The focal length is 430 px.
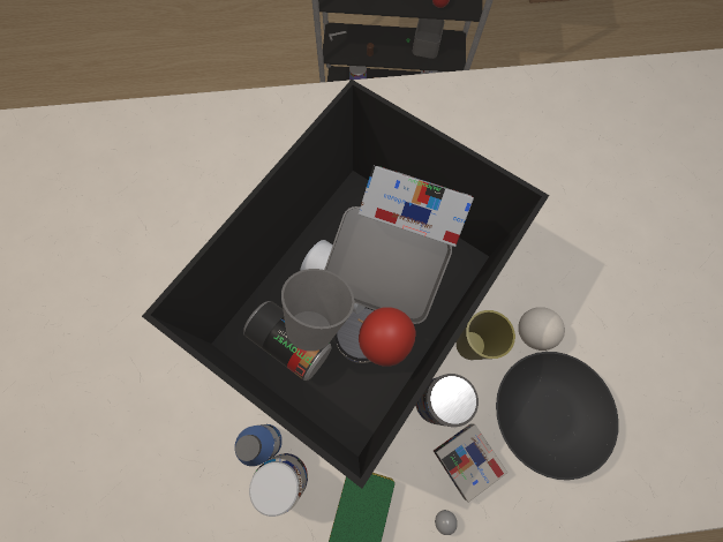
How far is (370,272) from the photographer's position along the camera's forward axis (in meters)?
0.60

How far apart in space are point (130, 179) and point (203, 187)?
0.437ft

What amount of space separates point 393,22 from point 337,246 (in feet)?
6.08

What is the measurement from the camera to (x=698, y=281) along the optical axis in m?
0.73

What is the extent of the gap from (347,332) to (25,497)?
51.6cm

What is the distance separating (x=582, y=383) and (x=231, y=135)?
0.74 m

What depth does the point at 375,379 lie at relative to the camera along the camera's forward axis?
0.67m

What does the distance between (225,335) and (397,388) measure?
0.28m

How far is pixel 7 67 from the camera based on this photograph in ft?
6.31

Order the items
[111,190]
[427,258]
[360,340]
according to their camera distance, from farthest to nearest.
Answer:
[111,190], [427,258], [360,340]

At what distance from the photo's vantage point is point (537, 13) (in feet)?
6.81

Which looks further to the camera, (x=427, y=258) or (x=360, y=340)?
(x=427, y=258)

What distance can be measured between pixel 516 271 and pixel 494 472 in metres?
0.32

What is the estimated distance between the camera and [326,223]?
0.75 m

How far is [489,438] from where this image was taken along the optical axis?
25.63 inches

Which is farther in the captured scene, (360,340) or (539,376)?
(539,376)

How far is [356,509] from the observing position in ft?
1.95

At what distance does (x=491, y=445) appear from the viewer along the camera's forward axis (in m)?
0.65

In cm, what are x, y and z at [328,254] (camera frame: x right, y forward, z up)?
(-4.9, 62.8, 2.4)

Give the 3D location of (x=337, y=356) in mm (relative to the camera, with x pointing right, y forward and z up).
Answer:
(-39, 682, -136)

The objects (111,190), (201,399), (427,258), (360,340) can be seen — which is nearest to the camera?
(360,340)

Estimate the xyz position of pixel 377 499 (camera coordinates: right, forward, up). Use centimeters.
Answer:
(2.2, 59.7, -31.7)

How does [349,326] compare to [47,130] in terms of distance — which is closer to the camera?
[349,326]
